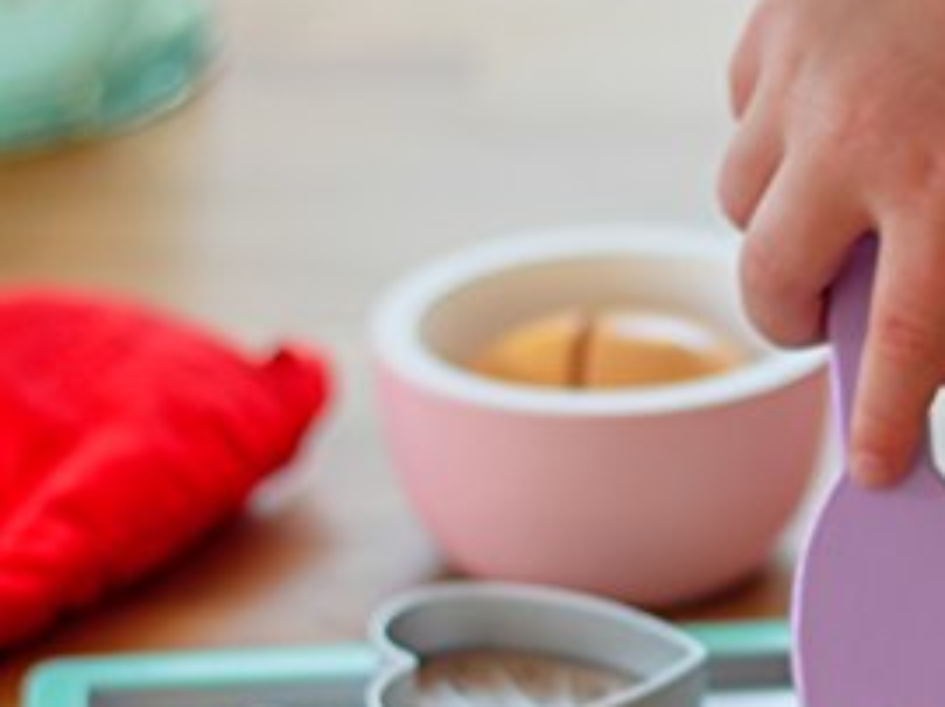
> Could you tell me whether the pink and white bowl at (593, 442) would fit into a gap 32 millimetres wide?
no
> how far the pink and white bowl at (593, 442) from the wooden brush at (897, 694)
Roughly 166 millimetres.
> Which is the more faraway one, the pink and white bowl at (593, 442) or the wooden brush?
It would be the pink and white bowl.
